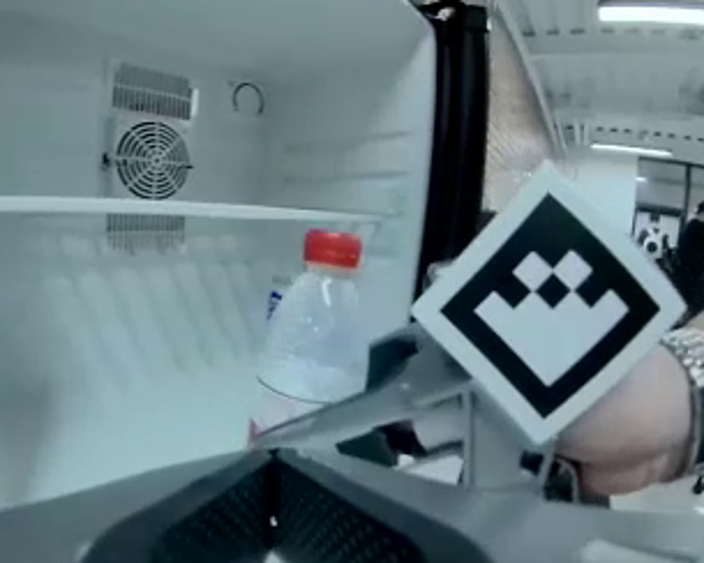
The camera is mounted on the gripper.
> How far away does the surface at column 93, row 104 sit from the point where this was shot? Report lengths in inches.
9.6
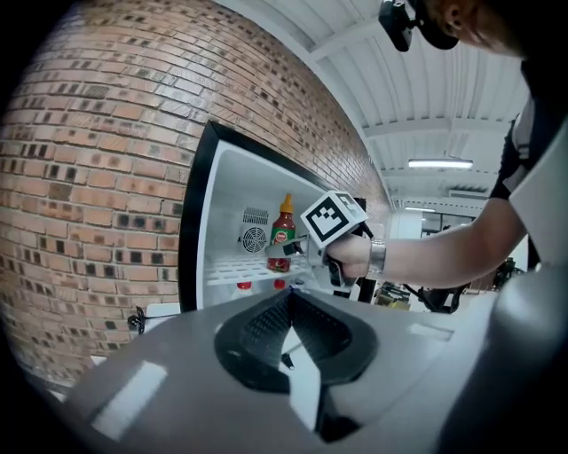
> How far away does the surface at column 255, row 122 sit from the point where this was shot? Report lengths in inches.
21.2
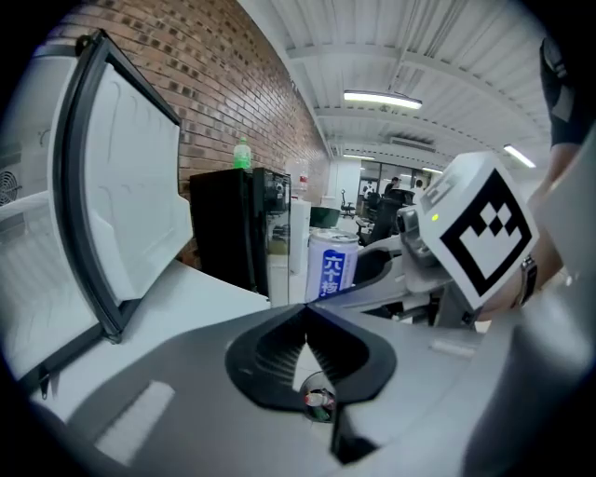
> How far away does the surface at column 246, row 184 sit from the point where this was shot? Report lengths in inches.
19.1
